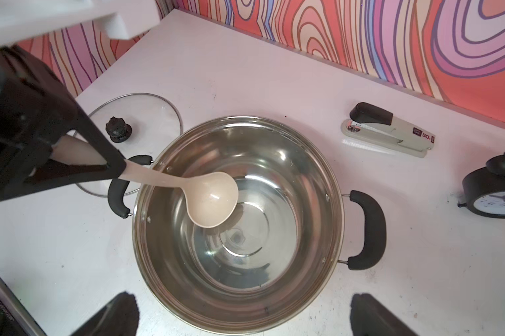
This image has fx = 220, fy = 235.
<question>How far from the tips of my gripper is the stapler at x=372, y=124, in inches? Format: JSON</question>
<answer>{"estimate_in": 16.1}</answer>
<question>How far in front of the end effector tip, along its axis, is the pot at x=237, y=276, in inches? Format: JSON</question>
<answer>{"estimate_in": 7.5}</answer>
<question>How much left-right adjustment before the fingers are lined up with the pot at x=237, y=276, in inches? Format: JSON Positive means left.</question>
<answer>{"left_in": 0.7}</answer>
